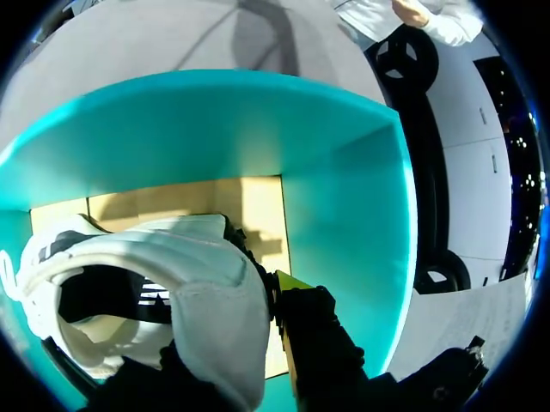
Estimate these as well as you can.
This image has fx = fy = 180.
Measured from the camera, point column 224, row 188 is 16.7 centimeters away.
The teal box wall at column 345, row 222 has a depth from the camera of 10.6 centimeters.
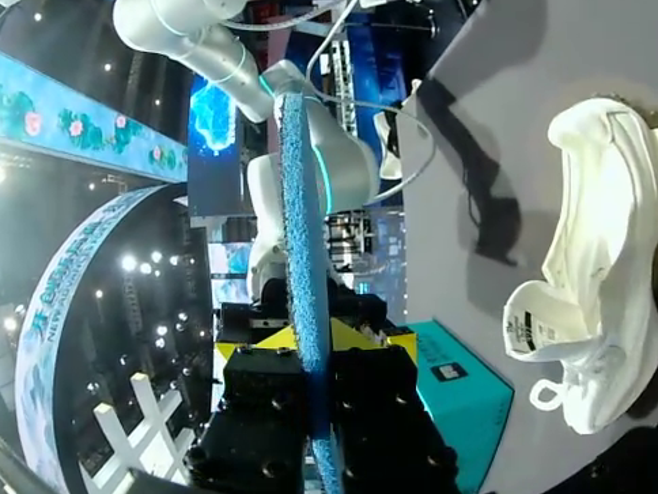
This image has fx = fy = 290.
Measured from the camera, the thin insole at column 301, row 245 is 7.9 centimeters away.
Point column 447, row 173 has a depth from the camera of 56.2 centimeters.
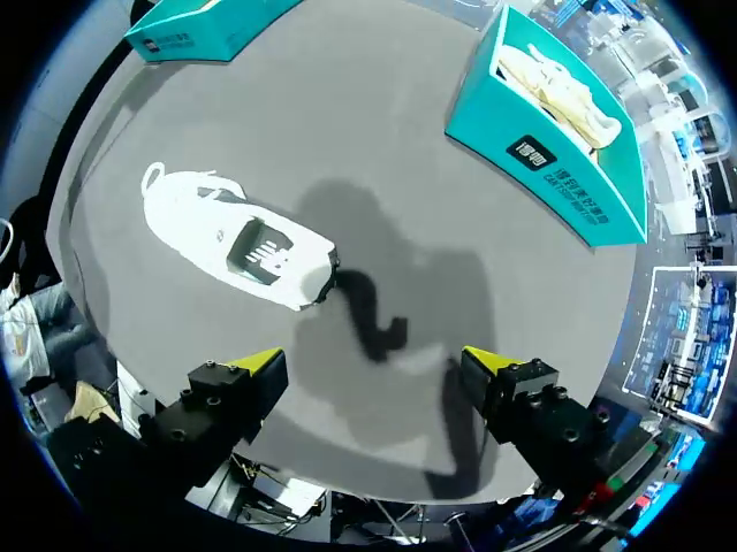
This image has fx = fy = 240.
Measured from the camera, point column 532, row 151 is 24.2 centimeters away.
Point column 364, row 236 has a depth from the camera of 29.8 centimeters.
